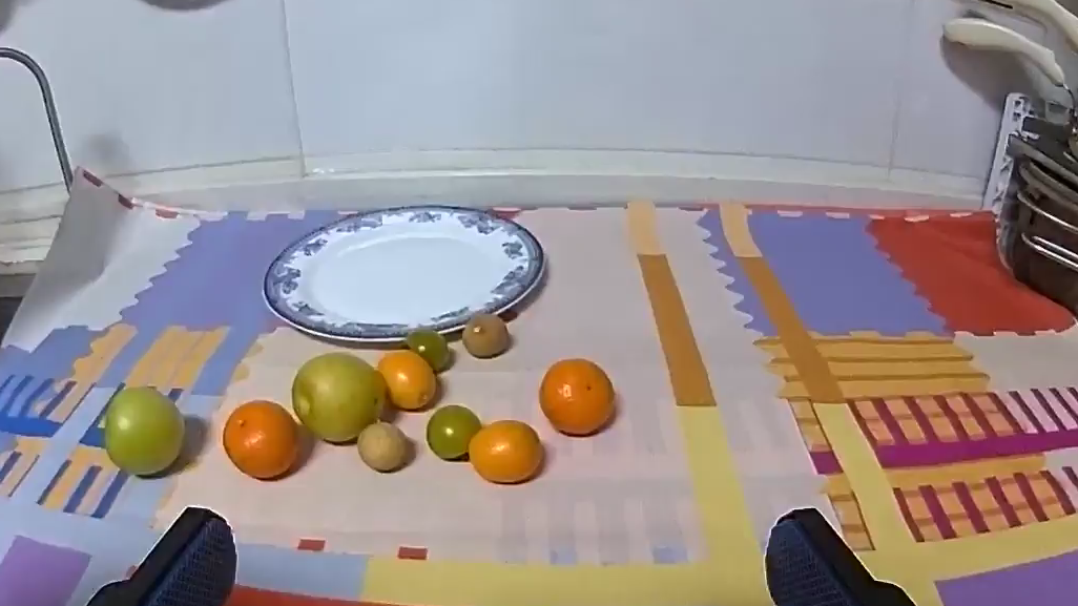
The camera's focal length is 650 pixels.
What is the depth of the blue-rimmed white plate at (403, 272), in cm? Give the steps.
Physical size ≈ 21.9 cm
Edge pixels: (264, 293), (547, 260)
Size in the image = √((547 - 264)² + (293 - 260)²) = 285 px
Depth = focal length × physical size / size in the image = 650 × 21.9 / 285 = 49.9 cm
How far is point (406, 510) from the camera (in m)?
0.306
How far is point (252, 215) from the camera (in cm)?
60.7
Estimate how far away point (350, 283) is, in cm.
49.9
